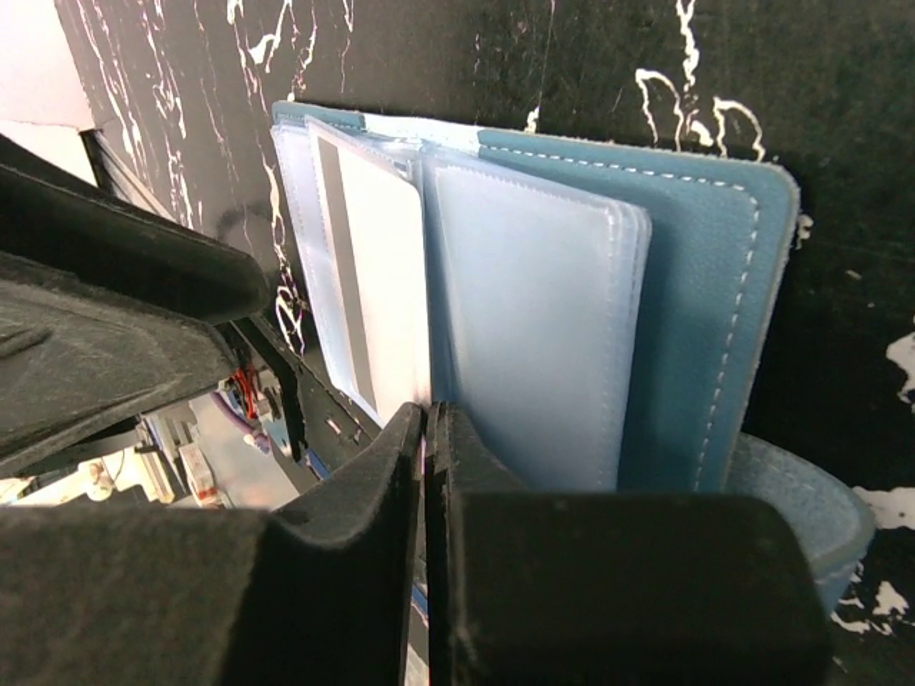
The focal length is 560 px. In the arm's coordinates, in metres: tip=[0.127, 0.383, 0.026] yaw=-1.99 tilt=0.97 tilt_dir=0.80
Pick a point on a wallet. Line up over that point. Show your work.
Wallet: at (569, 289)
Going straight down, the gripper lands at: (461, 395)
Error right in the picture ≈ 0.039 m
Error up in the picture ≈ 0.052 m
Picture right, in the arm's axes = (cos(yaw), sin(yaw)) = (cos(-1.99), sin(-1.99)) = (-0.407, -0.913)
Picture up, in the arm's axes = (-sin(yaw), cos(yaw)) = (0.913, -0.407)
Move = error right × picture right + error up × picture up = 0.039 × (-0.407, -0.913) + 0.052 × (0.913, -0.407) = (0.032, -0.057) m
Target = tip + move = (0.127, 0.383) + (0.032, -0.057) = (0.159, 0.326) m
Length of the move = √(0.032² + (-0.057)²) = 0.065 m
Lined up already (within 0.02 m)? 0.065 ≥ 0.02, so no
